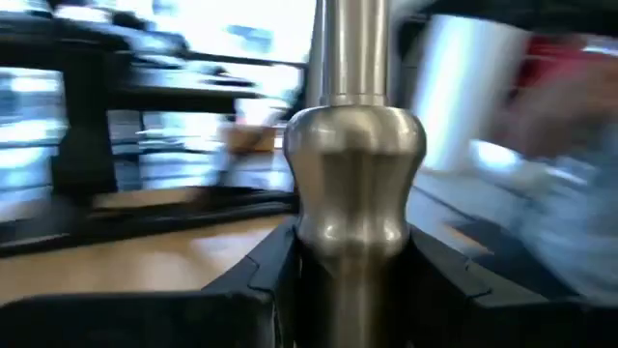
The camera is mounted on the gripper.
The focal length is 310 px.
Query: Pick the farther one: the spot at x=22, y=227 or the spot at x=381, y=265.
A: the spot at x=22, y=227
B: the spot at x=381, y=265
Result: A
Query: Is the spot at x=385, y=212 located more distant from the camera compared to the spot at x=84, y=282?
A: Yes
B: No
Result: B
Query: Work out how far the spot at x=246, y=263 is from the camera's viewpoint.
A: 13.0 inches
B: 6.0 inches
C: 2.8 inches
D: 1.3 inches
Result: C
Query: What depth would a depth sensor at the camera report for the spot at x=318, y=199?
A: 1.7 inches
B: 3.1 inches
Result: B
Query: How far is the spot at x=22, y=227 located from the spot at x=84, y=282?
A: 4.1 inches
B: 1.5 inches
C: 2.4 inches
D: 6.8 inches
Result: D
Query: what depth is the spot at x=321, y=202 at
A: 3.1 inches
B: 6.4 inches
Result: A
